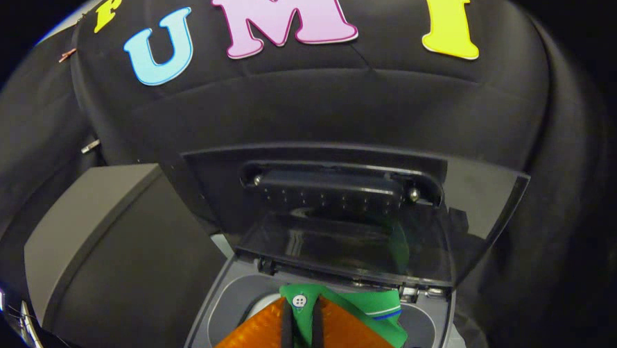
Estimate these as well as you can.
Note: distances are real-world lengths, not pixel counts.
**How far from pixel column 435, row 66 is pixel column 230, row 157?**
About 0.553 m

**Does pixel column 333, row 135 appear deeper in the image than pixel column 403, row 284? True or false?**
True

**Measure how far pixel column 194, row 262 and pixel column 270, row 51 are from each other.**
About 0.591 m

